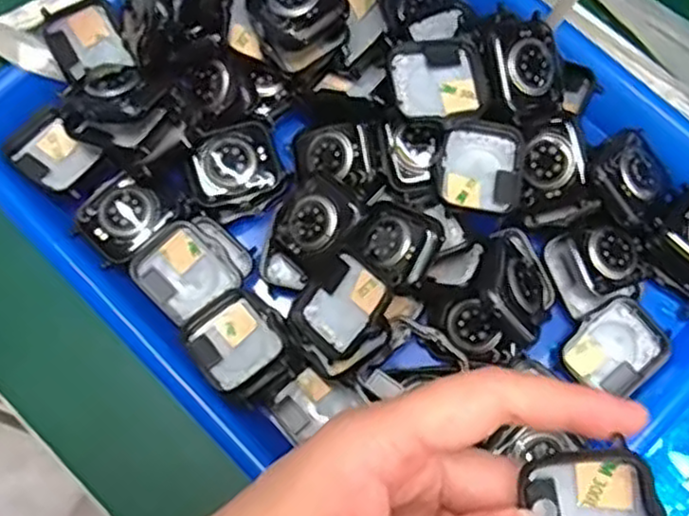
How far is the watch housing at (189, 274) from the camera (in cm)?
33.1
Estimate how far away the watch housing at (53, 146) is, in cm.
34.6
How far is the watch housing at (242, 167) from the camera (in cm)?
33.9
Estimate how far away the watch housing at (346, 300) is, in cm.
31.5
